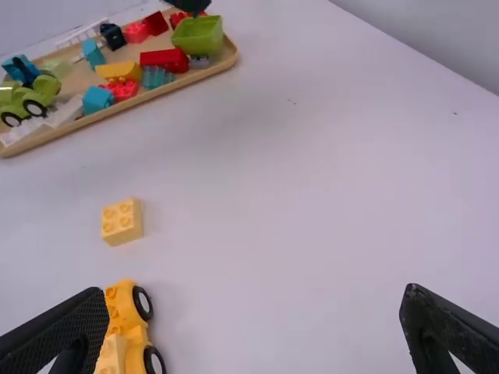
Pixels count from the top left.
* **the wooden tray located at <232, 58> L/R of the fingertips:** Left
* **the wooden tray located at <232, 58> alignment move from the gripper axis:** 0.028 m left, 0.053 m up
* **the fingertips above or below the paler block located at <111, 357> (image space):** Above
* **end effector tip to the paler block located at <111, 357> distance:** 0.146 m
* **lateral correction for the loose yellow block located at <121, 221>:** Left
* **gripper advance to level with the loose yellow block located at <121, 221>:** 0.168 m
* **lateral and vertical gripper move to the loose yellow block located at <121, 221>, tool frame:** 0.120 m left, 0.074 m down
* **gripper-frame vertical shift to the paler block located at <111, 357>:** 0.104 m down
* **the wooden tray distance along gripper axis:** 0.406 m
